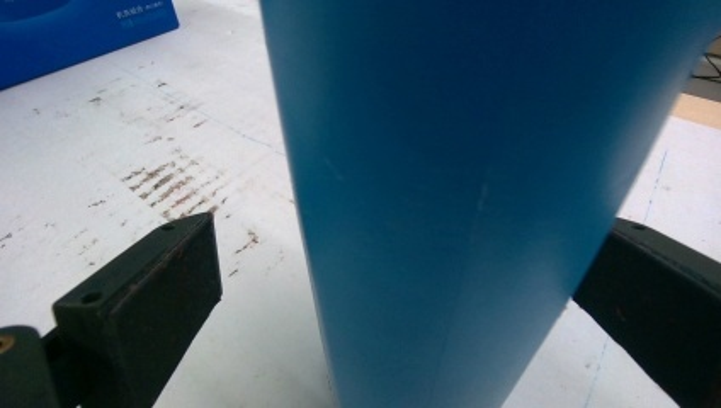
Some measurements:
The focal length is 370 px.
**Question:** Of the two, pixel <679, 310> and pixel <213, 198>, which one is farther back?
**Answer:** pixel <213, 198>

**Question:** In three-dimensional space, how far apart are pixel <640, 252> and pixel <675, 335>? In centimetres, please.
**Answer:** 1.6 cm

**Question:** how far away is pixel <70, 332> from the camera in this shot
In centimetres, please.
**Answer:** 5.7 cm

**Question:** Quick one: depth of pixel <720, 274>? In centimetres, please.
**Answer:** 6.4 cm

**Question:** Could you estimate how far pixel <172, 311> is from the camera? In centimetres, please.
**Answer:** 7.2 cm

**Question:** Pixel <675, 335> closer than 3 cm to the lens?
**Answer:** no

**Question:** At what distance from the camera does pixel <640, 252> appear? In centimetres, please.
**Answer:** 7.2 cm

